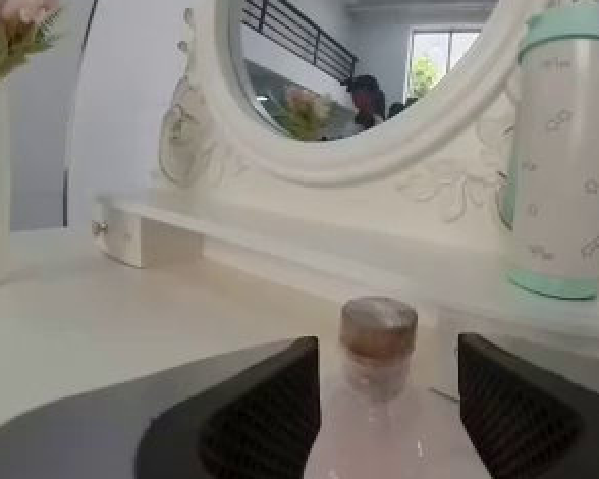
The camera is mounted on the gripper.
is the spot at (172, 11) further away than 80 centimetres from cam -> No.
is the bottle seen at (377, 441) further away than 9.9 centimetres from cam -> Yes.
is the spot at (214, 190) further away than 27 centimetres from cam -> Yes.
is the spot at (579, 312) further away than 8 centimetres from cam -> Yes.
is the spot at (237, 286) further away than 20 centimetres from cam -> Yes.
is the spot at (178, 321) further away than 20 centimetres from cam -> Yes.
